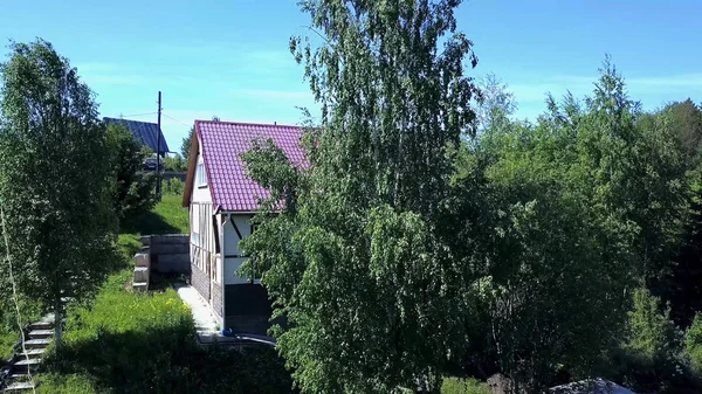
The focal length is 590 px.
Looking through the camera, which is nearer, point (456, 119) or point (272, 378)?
point (456, 119)

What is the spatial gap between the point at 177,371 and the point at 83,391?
1754mm

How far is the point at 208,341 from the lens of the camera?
534 inches

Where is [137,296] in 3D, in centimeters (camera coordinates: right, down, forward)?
(-577, 269, 1595)

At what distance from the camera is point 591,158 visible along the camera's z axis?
65.0 feet

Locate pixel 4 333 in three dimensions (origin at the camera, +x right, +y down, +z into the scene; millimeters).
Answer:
(-7609, 3002, 12945)

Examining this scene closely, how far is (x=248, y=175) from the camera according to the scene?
29.6 ft

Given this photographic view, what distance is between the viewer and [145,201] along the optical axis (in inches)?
924

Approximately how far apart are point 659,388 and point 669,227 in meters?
7.98

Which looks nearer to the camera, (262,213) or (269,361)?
(262,213)

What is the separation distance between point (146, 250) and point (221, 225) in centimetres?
578

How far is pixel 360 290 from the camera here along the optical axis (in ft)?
25.3

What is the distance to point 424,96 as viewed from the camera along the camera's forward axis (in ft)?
25.8

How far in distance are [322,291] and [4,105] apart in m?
8.04

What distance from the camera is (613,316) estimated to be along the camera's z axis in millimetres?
10586

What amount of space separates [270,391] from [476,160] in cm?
666

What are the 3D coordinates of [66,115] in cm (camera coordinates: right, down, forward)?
(-581, -167, 1205)

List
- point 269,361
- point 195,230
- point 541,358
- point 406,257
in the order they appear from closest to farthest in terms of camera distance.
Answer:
point 406,257, point 541,358, point 269,361, point 195,230

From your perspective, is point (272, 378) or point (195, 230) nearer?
point (272, 378)

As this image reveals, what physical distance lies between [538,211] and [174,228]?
19.7 meters

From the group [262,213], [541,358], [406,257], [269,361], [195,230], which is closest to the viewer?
[406,257]

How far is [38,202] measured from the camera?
37.6ft

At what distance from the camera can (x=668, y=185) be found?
21.6 metres
